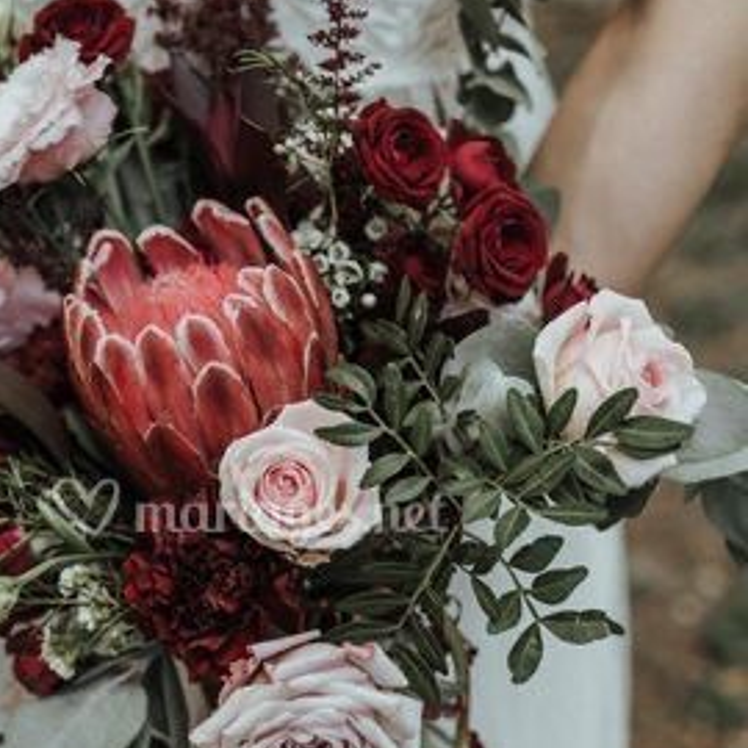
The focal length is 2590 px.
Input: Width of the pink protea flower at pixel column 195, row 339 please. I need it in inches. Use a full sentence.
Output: The breadth of the pink protea flower at pixel column 195, row 339 is about 4 inches.
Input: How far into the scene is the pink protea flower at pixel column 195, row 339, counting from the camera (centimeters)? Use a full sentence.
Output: The range from the camera to the pink protea flower at pixel column 195, row 339 is 92 centimeters.
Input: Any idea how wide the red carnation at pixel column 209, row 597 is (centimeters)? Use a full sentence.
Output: The red carnation at pixel column 209, row 597 has a width of 7 centimeters.
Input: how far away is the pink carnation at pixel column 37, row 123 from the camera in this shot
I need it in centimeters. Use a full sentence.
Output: The pink carnation at pixel column 37, row 123 lies at roughly 96 centimeters from the camera.
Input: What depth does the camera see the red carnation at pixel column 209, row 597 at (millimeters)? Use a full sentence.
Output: The depth of the red carnation at pixel column 209, row 597 is 947 millimeters.
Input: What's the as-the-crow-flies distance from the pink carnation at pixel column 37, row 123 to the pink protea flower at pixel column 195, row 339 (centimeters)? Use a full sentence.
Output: distance from the pink carnation at pixel column 37, row 123 to the pink protea flower at pixel column 195, row 339 is roughly 11 centimeters
